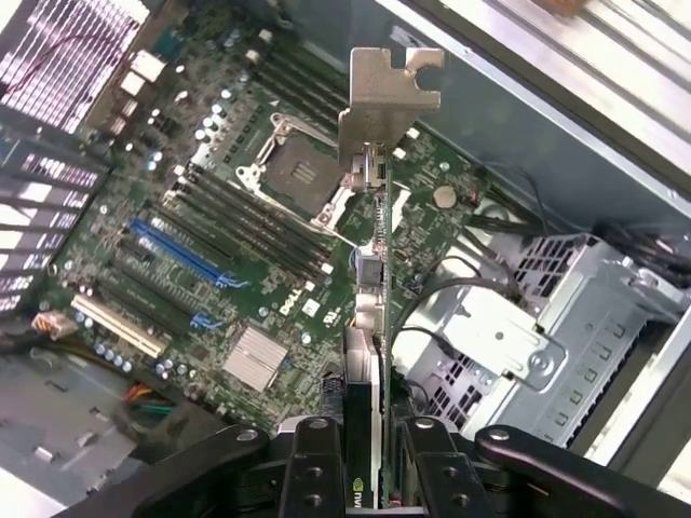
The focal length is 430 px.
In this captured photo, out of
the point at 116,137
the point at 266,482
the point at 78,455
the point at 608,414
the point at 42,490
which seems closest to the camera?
the point at 266,482

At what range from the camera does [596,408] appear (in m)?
0.30

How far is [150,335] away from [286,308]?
0.12 metres

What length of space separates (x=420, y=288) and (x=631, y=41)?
1.009 ft

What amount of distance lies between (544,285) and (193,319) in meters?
0.28

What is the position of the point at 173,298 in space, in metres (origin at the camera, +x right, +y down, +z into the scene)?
(-0.150, 0.030, 0.372)

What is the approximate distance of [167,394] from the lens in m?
0.35

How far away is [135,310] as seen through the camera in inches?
14.41

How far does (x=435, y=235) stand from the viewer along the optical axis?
0.38m

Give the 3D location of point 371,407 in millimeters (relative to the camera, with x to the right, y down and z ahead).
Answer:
(8, 44, 130)

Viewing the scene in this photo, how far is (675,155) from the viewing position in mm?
398

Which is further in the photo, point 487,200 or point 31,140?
point 487,200

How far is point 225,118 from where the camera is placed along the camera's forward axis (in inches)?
14.45

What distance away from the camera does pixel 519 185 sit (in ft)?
1.18

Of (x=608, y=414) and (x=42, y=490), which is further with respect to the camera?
(x=608, y=414)

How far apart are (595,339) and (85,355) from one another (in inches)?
16.15

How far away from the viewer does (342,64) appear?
35.9cm

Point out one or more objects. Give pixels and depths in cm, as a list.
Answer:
- CPU socket (297, 162): 36.9 cm
- metal bracket (388, 103): 11.1 cm
